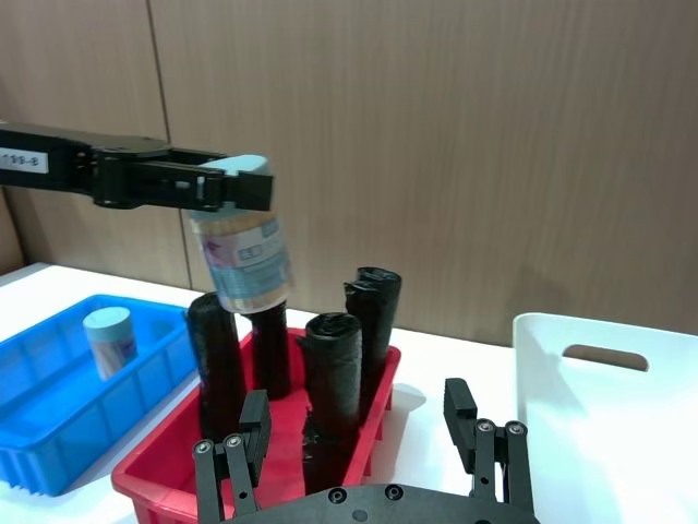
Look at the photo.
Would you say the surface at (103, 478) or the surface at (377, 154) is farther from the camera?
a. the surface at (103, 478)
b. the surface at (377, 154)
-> b
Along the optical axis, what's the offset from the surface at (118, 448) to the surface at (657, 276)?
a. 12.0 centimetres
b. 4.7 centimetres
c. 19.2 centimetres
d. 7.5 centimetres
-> d
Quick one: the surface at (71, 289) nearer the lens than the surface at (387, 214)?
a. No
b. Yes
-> a
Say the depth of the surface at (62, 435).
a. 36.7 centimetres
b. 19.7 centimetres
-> a
